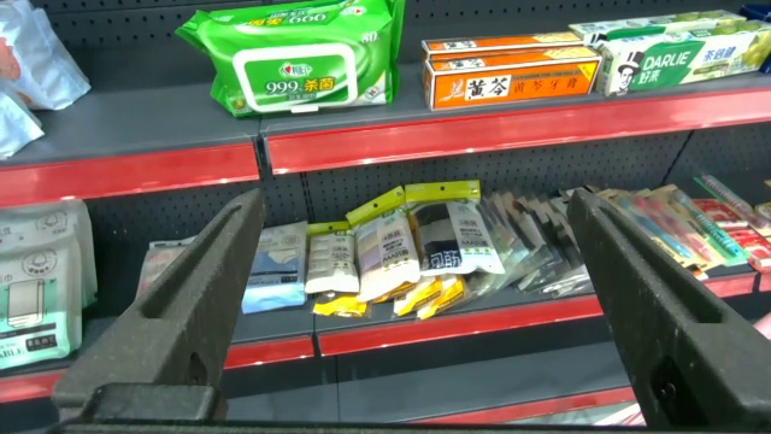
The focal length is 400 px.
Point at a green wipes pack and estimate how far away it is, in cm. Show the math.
Position in the image: (304, 54)
Opposite edges: (214, 64), (398, 48)
Apparent size = √((398 − 214)² + (64 − 48)²) = 185 px
True size ≈ 18.2 cm
Depth = focal length × true size ÷ apparent size = 400 × 18.2 ÷ 185 = 39.4 cm
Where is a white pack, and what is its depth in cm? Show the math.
Position in the image: (333, 276)
Opposite edges: (309, 258), (353, 257)
Apparent size = √((353 − 309)² + (258 − 257)²) = 44 px
True size ≈ 8.6 cm
Depth = focal length × true size ÷ apparent size = 400 × 8.6 ÷ 44 = 78.2 cm
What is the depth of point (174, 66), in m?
0.55
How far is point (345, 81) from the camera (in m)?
0.41
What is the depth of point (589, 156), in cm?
88.1
